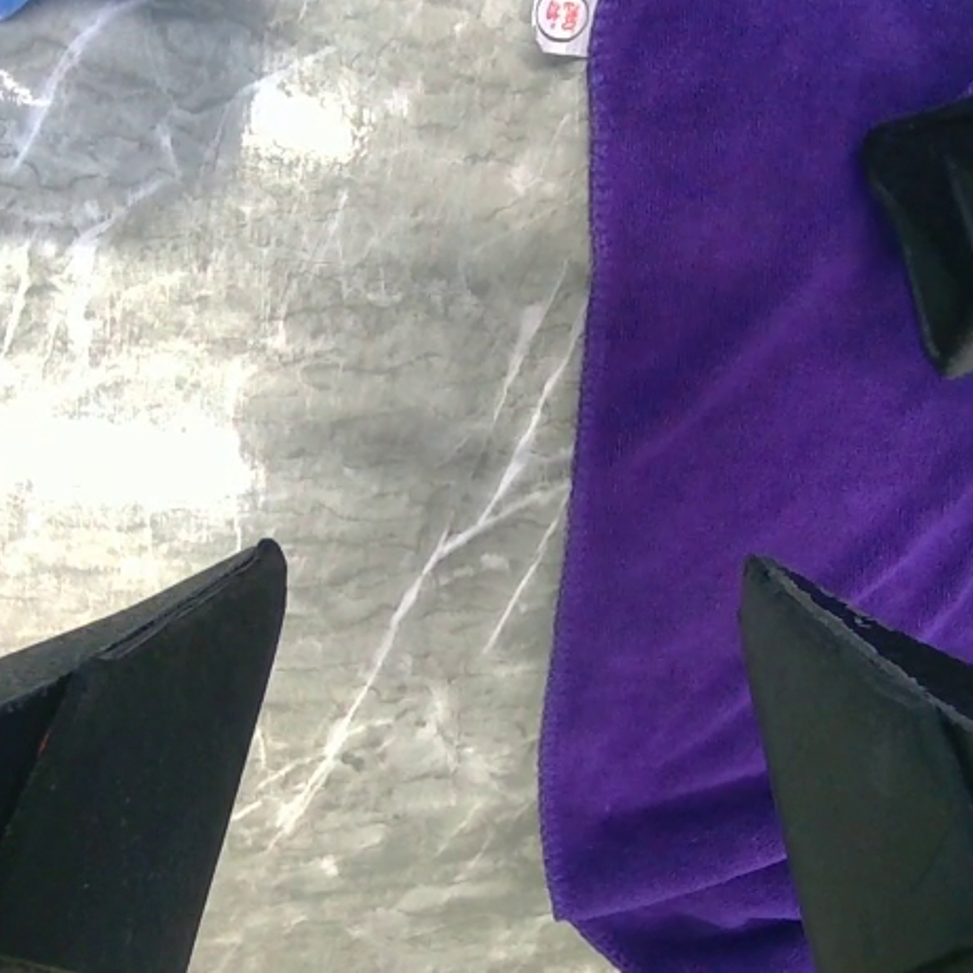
Verify: TCP axis passes within 0.05 metres of the purple cloth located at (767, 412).
No
State the distance between the gripper fingertips and the white tag.
Approximately 0.152 metres.
What's the distance from my viewpoint to the purple cloth?
About 0.255 metres from the camera.
